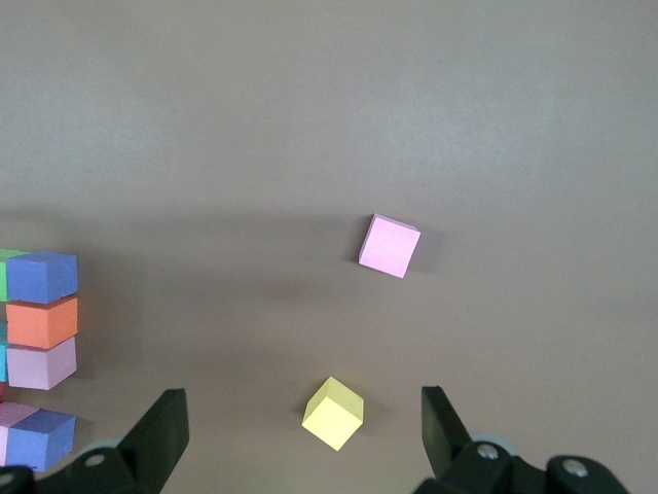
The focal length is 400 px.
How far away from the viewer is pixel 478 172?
526 mm

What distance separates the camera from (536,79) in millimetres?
499

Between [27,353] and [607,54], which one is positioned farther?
[27,353]

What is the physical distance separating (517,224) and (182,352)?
0.524 metres

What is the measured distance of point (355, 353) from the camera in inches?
23.12

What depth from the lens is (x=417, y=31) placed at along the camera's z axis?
1.646 feet

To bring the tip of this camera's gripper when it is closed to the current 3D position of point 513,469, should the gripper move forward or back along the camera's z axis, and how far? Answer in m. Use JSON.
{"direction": "back", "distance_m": 0.064}

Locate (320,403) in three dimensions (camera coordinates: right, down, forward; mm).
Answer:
(-15, 214, 547)

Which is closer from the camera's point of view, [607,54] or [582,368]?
[607,54]

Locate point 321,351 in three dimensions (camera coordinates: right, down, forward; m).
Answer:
(-0.015, 0.153, 0.591)

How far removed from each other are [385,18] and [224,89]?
229 mm

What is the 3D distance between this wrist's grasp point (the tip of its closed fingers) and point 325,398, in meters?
0.411

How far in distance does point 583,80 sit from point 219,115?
0.473m

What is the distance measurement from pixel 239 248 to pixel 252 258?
0.079 ft

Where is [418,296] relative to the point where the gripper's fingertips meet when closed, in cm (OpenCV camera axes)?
(13.5, 0.9, 40.0)

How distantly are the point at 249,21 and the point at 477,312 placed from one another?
50.1 centimetres

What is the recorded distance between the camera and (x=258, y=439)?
0.628 meters

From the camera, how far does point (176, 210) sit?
57.2 cm

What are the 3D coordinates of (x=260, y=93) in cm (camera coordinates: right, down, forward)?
(-9.5, -20.9, 53.3)

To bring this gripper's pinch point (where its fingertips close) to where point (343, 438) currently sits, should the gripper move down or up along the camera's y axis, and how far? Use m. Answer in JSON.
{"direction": "down", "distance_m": 0.204}

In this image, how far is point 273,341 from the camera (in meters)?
0.595

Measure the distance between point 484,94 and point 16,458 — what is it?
0.849 meters

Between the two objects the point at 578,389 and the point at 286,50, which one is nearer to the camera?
the point at 286,50

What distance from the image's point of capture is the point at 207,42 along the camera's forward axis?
0.527m

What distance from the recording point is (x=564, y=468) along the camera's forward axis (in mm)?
95
